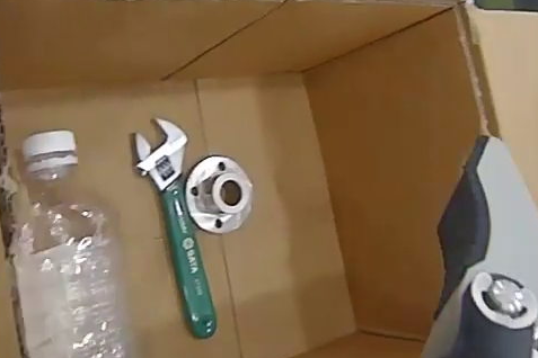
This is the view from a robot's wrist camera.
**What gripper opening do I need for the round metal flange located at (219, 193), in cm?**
Probably around 5.0 centimetres.

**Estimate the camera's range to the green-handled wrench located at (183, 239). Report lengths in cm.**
Looks like 37.1 centimetres.

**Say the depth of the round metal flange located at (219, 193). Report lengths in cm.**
I'd say 38.3 centimetres.

